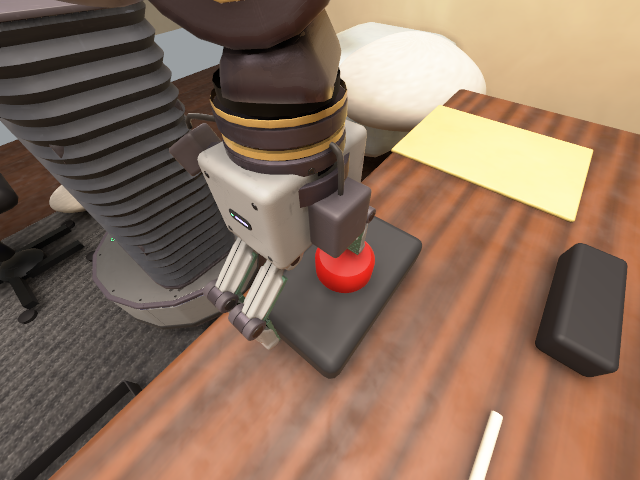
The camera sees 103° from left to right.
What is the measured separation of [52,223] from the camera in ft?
4.633

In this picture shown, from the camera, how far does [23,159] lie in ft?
5.945

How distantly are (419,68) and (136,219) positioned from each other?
924 millimetres

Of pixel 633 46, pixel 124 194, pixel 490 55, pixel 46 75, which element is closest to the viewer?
pixel 46 75

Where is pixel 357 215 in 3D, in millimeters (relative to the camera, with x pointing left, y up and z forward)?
(-21, 13, 139)

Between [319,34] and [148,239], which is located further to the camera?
[148,239]

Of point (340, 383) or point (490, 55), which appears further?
point (490, 55)

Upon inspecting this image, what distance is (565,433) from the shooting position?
241 millimetres

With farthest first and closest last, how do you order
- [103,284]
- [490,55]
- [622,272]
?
1. [490,55]
2. [103,284]
3. [622,272]

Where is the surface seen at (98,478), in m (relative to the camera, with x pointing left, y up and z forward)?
(0.198, -0.214, 0.227)

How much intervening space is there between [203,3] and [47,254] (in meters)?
1.822

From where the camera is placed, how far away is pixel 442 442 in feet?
0.781

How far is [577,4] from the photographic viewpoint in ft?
3.712

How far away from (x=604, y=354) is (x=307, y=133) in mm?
350

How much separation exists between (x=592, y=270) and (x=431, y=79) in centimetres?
71.6

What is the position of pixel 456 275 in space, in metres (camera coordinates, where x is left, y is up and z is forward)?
(-0.186, -0.048, 0.345)

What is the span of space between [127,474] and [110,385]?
38.02 inches

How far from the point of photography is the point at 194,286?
2.879ft

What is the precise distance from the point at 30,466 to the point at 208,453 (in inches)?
39.66

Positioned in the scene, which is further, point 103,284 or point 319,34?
point 103,284

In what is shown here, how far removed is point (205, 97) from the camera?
2367 millimetres

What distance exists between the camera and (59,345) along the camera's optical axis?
101.1 centimetres

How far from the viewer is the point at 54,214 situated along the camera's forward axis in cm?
145.4
